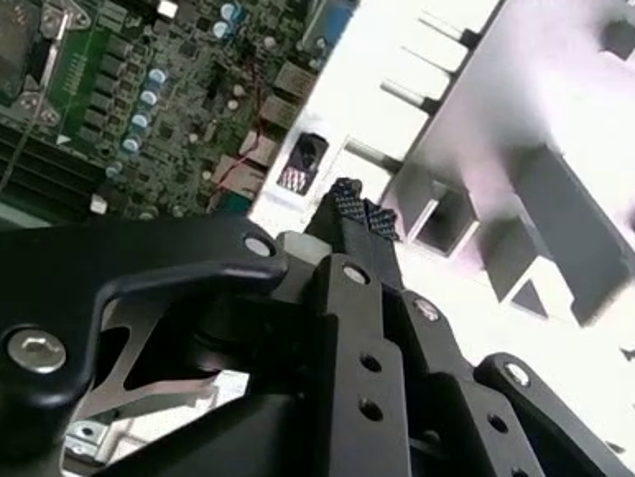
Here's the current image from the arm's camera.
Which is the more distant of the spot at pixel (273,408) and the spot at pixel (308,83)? the spot at pixel (308,83)
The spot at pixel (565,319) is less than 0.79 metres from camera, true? yes
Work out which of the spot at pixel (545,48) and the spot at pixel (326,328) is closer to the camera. the spot at pixel (326,328)
